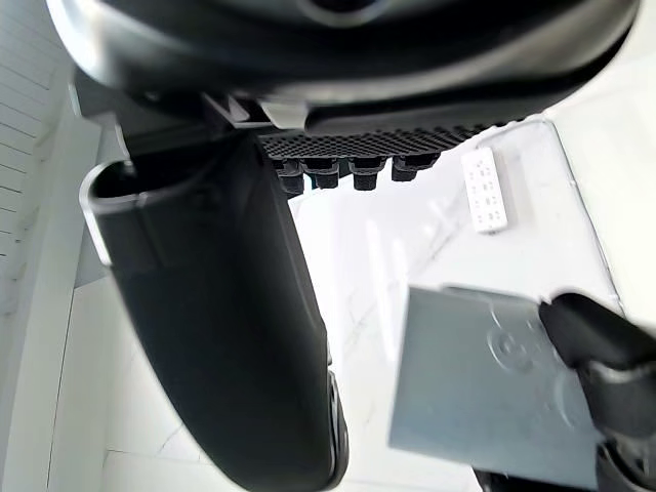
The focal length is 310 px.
Camera-wise, the spot at column 16, row 59 or the cup @ column 482, row 383, which is closer? Answer in a sentence.
In the depth comparison of the spot at column 16, row 59 and the cup @ column 482, row 383, the closer one is the cup @ column 482, row 383.
How much extra depth does the spot at column 38, row 203 have over the spot at column 464, row 234? Answer in a sentence.
The depth gap between the spot at column 464, row 234 and the farther spot at column 38, row 203 is 0.373 m.
Give me the depth of the spot at column 640, row 388. Answer in a sentence.
The distance from the camera to the spot at column 640, row 388 comes out to 0.094 m.
Does the spot at column 374, row 130 lie beyond 0.05 m of the camera?
Yes.
The spot at column 629, row 453 is how far from the camera? Answer in a sentence.
The estimated depth of the spot at column 629, row 453 from the camera is 0.099 m.
